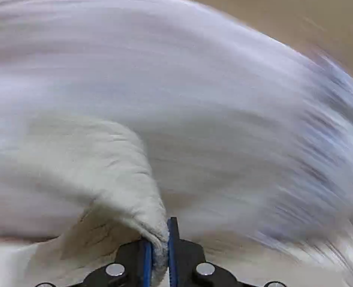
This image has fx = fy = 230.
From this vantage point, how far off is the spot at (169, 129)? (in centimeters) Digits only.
22.6
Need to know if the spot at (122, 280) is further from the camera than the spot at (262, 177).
No.
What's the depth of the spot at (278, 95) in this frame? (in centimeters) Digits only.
26.6
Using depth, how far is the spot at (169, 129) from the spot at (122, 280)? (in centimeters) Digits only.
17.0
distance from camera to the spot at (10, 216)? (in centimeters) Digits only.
19.7
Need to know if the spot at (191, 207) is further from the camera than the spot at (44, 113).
Yes.
